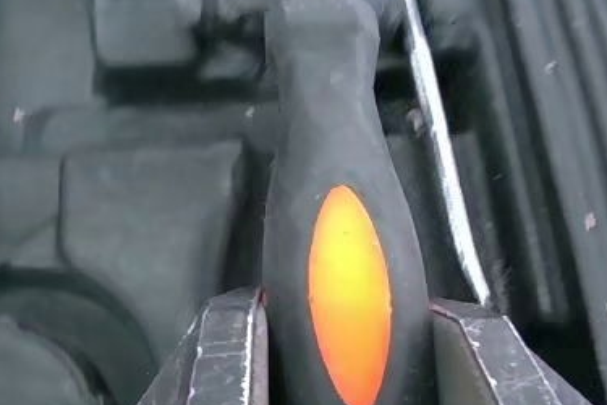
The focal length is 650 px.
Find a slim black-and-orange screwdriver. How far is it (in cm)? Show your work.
Pixel: (342, 268)
Edges: (266, 219), (408, 210)
Span in the image = sqrt((408 - 266)^2 + (219 - 210)^2) = 142 px
Physical span: about 2.0 cm
Depth = focal length * physical span / span in the image = 650 * 2.0 / 142 = 9.2 cm
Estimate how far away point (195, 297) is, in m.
0.11
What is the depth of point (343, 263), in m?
0.08
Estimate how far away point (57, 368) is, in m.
0.11
